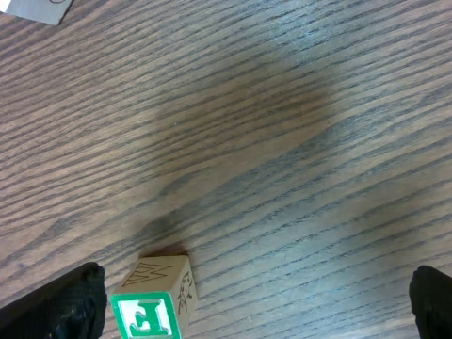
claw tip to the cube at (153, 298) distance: 7.3 cm
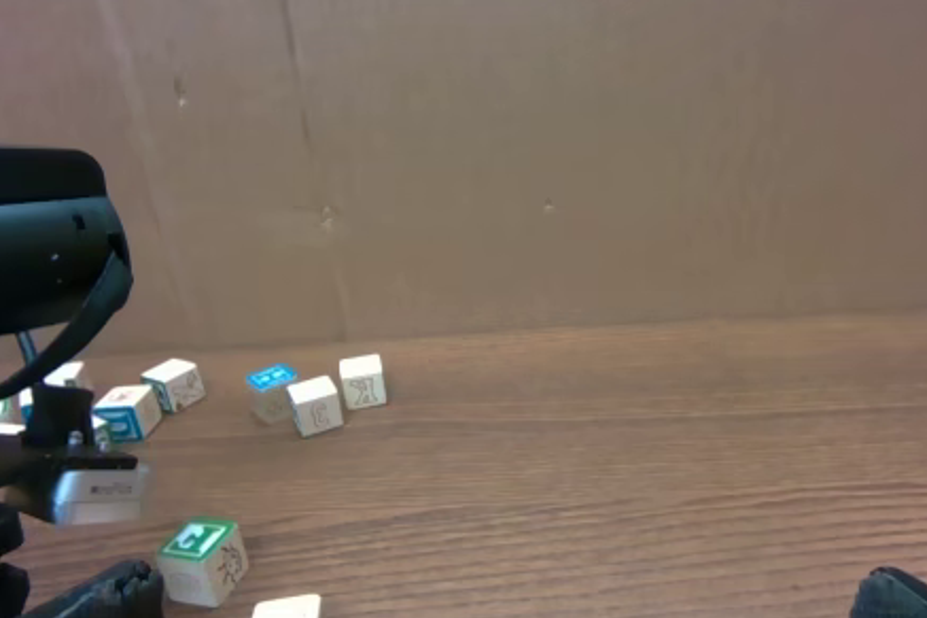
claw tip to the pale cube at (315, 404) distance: 41.5 cm
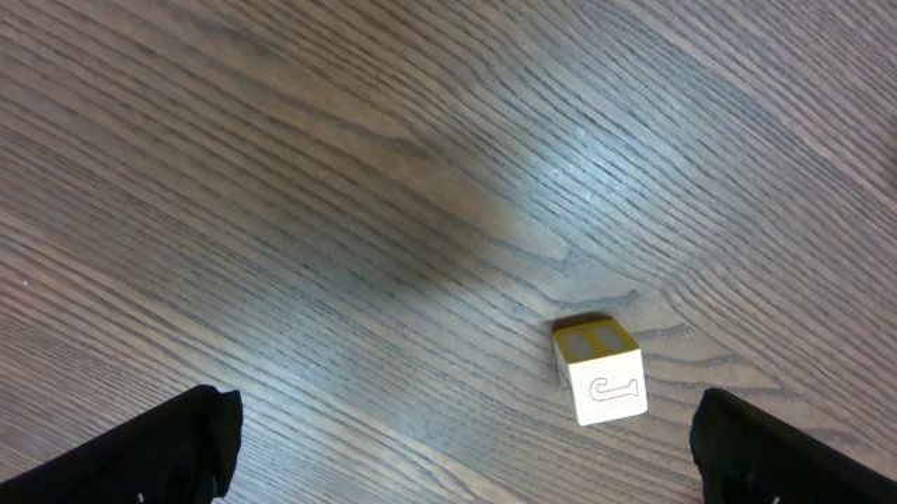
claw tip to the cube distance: 11.0 cm
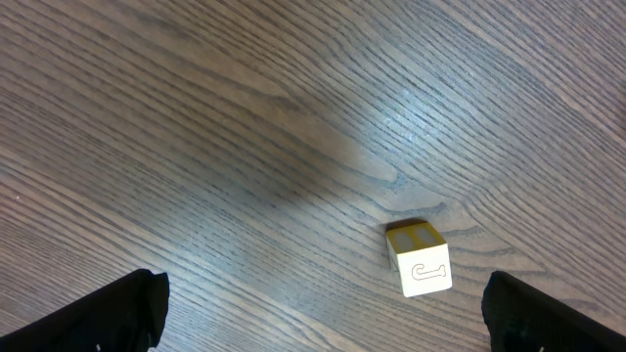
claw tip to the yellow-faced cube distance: 11.0 cm
